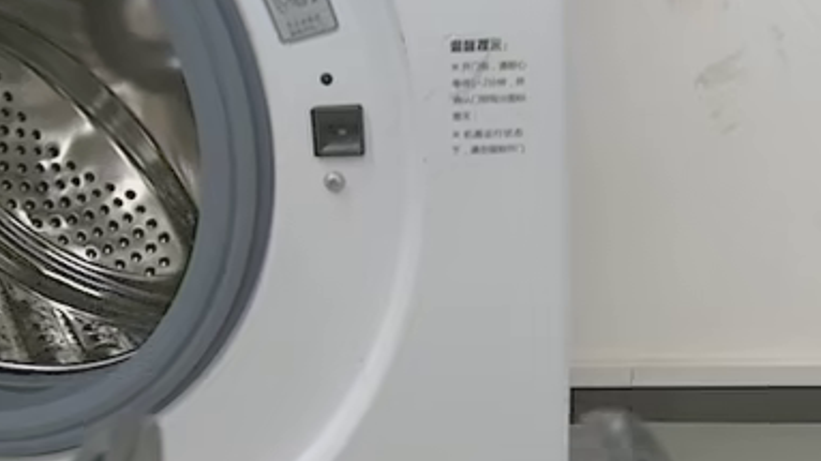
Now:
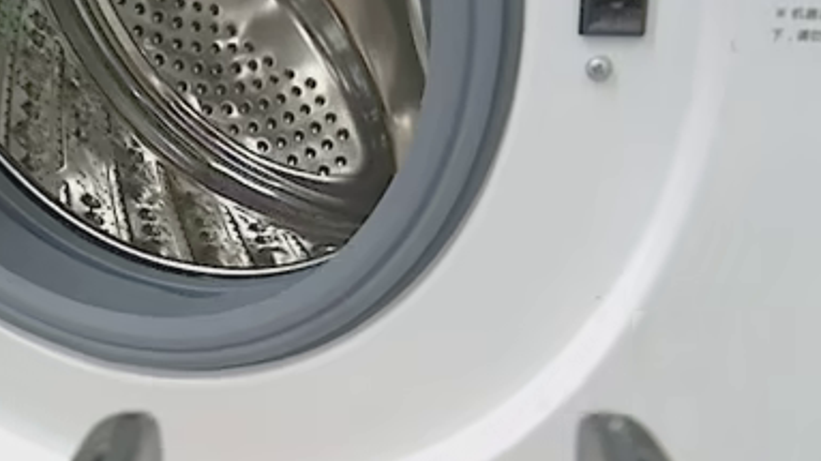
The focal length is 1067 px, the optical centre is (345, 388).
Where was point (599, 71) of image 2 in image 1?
[334, 183]
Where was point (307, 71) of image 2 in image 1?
[126, 184]
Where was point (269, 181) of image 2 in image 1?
[99, 284]
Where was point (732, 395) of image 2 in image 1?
[471, 432]
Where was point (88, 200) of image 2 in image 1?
out of view
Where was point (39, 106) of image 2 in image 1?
out of view
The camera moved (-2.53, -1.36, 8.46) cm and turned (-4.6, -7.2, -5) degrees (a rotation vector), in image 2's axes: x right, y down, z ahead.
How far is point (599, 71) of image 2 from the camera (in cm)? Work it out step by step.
Match in image 1: (334, 183)
Lens distortion: small
With the camera's turn undone = (334, 183) rotated by (4.6, 7.2, 5) degrees = (492, 96)
Disparity in x = 492 - 599 = -107 px
Pixels from centre = 492 - 345 = 147 px
Depth = (focal length * move right - pixels from centre * move ahead) / disparity = (1067 * (-2.53) - 147 * 8.46) / (-107) = (-2699.51 - 1243.62) / (-107) = -3943.13 / (-107) = 36.9 cm
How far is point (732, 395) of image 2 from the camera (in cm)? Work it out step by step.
Match in image 1: (471, 432)
Lens distortion: small
With the camera's turn undone = (471, 432) rotated by (4.6, 7.2, 5) degrees = (609, 363)
Disparity in x = 609 - 732 = -123 px
Pixels from centre = 609 - 345 = 264 px
Depth = (focal length * move right - pixels from centre * move ahead) / disparity = (1067 * (-2.53) - 264 * 8.46) / (-123) = (-2699.51 - 2233.44) / (-123) = -4932.95 / (-123) = 40.1 cm
